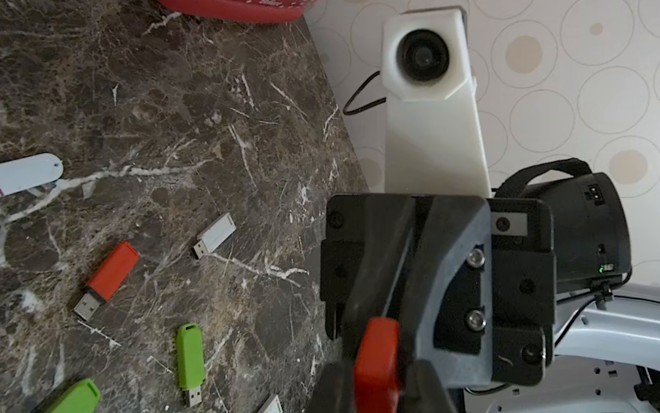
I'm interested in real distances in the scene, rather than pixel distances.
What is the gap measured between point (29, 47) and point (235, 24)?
9.66 inches

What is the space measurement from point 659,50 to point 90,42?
2.403 feet

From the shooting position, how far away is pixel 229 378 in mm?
396

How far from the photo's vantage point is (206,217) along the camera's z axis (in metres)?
0.405

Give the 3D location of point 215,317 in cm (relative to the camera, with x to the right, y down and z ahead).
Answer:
(-9.8, 8.8, 39.2)

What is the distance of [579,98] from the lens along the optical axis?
0.628 m

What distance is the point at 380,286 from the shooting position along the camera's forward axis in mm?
122

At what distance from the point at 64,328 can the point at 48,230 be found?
0.058 metres

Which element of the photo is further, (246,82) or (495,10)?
(495,10)

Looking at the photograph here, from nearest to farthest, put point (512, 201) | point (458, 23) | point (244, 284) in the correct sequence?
point (458, 23), point (512, 201), point (244, 284)

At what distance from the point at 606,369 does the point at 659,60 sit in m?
0.456

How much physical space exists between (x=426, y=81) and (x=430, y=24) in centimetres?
2.1

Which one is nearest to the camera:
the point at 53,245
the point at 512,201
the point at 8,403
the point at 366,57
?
the point at 512,201

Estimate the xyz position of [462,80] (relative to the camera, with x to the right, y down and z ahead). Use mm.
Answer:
(54, -48, 158)

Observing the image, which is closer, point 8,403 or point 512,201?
point 512,201

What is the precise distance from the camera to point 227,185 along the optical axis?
17.11 inches

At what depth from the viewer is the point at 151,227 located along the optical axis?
0.352 m

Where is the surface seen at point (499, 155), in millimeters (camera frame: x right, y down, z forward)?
(306, -87, 713)

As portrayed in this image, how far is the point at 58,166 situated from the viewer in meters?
0.291

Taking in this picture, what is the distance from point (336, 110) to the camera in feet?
2.293

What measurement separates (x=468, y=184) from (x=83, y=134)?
0.907ft

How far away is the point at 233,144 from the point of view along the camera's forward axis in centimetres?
45.5

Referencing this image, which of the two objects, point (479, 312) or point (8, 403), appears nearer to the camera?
point (479, 312)
